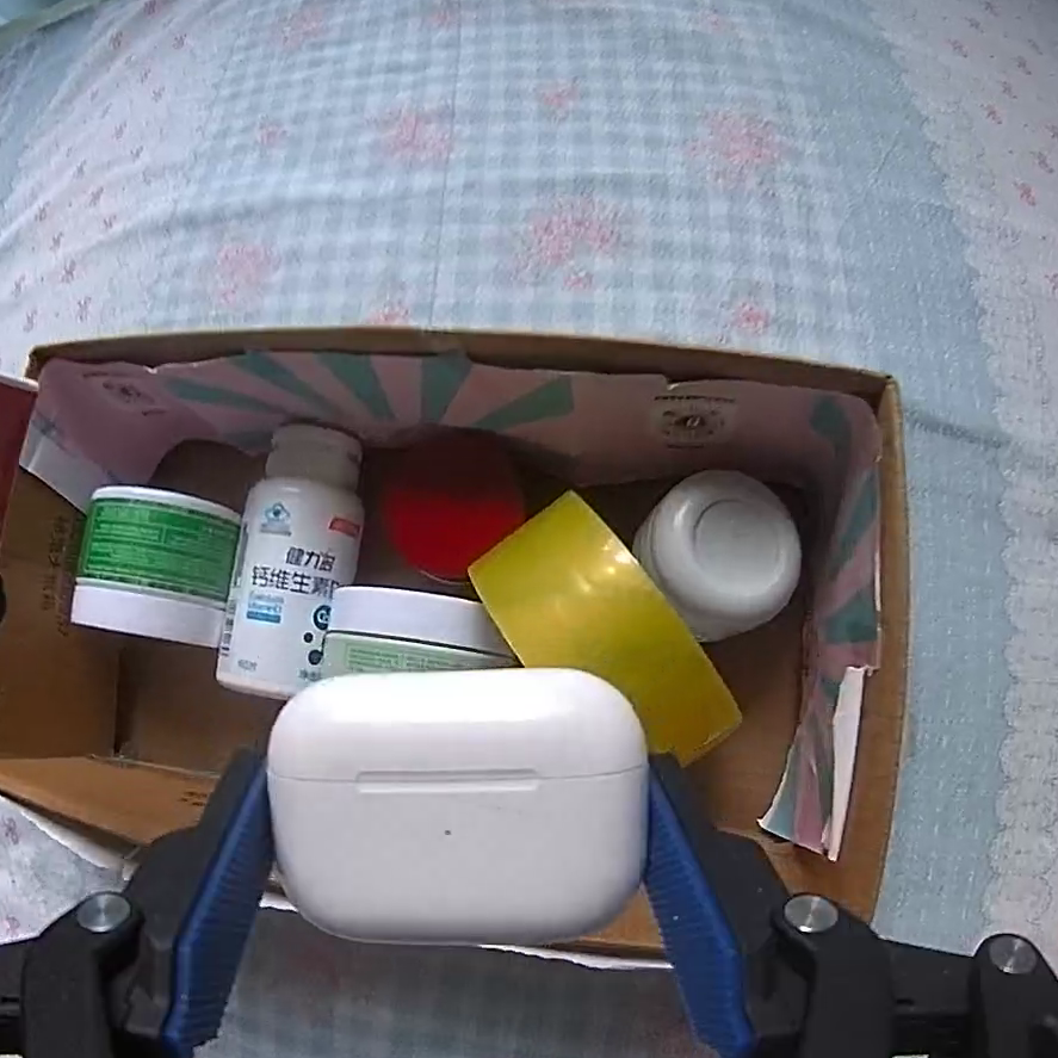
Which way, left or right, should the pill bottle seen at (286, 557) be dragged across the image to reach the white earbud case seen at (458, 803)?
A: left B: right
B
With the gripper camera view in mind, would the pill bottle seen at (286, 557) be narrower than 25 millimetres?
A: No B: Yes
A
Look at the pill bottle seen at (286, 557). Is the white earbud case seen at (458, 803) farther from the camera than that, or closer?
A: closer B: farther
A
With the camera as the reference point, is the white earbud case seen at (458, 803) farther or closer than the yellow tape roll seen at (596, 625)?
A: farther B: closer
B
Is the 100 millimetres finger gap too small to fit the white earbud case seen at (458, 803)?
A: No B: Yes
A
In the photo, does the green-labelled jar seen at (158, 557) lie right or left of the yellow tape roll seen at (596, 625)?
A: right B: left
B
